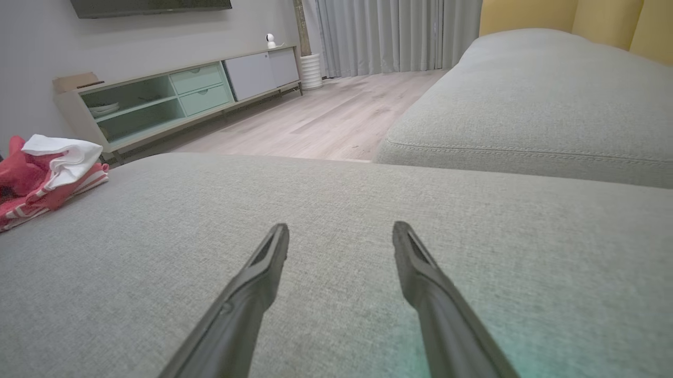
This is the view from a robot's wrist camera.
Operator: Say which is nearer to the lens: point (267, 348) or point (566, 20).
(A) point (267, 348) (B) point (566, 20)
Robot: (A)
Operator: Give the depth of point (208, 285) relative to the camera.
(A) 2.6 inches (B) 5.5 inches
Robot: (B)
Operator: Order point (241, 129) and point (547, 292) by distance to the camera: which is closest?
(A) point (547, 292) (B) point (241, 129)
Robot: (A)
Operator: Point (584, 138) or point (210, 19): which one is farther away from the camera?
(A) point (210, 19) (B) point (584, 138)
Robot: (A)
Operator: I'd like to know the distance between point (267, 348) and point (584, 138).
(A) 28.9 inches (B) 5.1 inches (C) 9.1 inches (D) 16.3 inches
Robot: (D)
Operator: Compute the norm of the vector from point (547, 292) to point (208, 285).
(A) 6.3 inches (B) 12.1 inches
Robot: (A)
